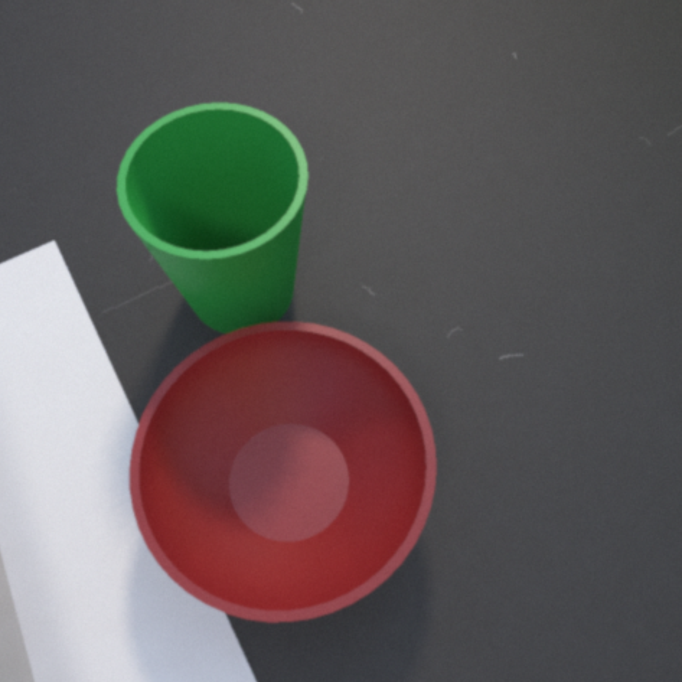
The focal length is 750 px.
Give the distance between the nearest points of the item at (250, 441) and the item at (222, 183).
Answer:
around 0.011 m
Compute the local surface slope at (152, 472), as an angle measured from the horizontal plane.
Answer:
around 59 degrees
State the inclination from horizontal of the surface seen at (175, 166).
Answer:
around 83 degrees
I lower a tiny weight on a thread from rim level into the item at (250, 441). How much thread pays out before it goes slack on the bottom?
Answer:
around 0.032 m
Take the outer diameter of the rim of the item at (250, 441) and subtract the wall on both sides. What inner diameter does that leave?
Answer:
around 0.106 m
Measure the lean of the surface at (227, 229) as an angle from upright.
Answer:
around 7 degrees
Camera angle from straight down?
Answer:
around 25 degrees
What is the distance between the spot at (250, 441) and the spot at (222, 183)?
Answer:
around 0.110 m
